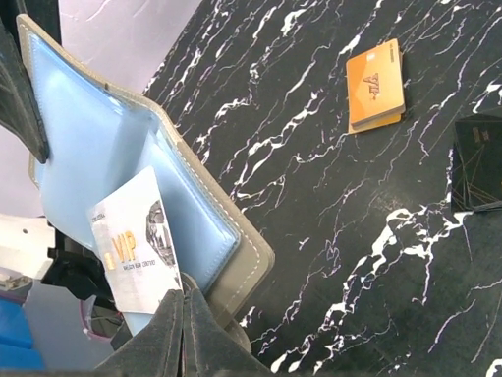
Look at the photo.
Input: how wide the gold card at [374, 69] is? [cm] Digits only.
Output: 5.6
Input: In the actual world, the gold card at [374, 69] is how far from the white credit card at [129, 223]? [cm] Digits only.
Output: 38.9
